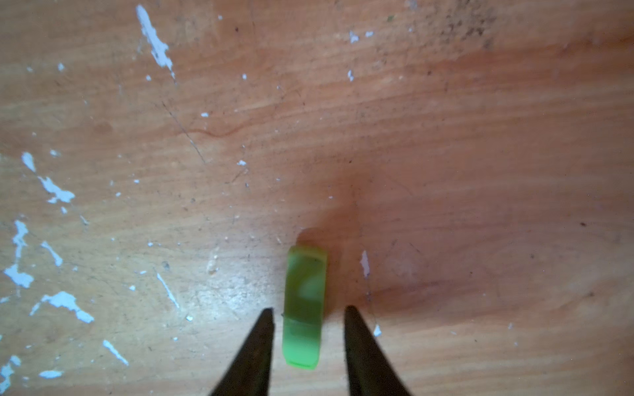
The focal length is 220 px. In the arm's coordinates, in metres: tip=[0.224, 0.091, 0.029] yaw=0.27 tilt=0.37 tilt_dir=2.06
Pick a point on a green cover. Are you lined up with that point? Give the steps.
Green cover: at (304, 292)
Where the gripper would land: (313, 307)
Error right in the image ≈ -0.003 m
Error up in the image ≈ 0.006 m
Image right, in the arm's axes = (cos(yaw), sin(yaw)) = (cos(0.27), sin(0.27)) = (0.964, 0.267)
Image up, in the arm's axes = (-sin(yaw), cos(yaw)) = (-0.267, 0.964)
Move = error right · image right + error up · image up = -0.003 · (0.964, 0.267) + 0.006 · (-0.267, 0.964) = (-0.004, 0.005) m
Goal = tip + move = (0.224, 0.091) + (-0.004, 0.005) = (0.220, 0.096) m
Distance to move = √((-0.004)² + 0.005²) = 0.006 m
Lined up (within 0.02 m)? 0.006 < 0.02, so yes
